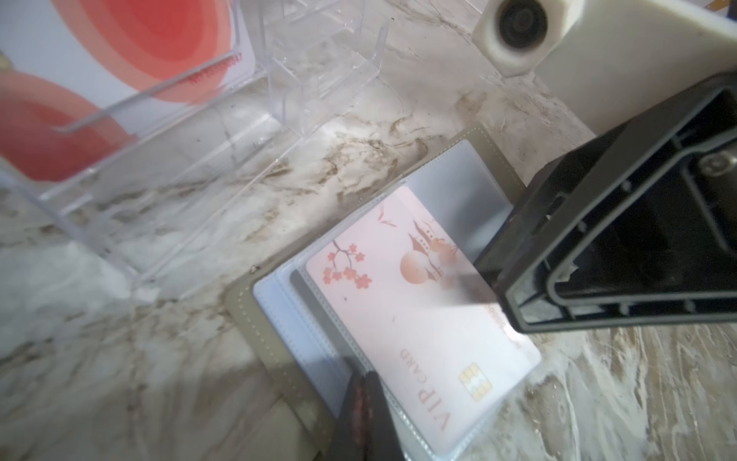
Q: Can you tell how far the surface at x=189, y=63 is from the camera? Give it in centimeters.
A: 9.4 centimeters
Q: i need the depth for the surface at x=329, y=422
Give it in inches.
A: 3.6 inches
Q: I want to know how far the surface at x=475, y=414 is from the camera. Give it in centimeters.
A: 9.6 centimeters
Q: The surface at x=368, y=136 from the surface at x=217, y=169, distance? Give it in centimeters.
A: 8.8 centimeters
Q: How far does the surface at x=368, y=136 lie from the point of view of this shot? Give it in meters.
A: 0.163 meters
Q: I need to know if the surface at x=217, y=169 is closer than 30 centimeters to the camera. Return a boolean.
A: True
